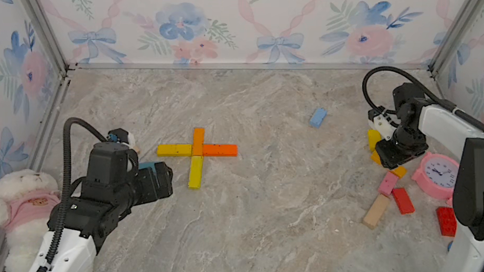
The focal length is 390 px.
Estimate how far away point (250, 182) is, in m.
0.981
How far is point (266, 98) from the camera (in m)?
1.149
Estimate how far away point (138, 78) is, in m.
1.198
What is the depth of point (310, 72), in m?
1.223
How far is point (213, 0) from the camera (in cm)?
108.4
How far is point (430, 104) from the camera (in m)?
0.736
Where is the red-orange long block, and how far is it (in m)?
(208, 149), 1.023 m
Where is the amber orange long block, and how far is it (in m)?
(200, 140), 1.052 m
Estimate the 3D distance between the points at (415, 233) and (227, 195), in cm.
44.2
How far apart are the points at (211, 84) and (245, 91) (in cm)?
10.5
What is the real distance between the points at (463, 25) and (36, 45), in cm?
120.8
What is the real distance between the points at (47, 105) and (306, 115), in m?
0.773
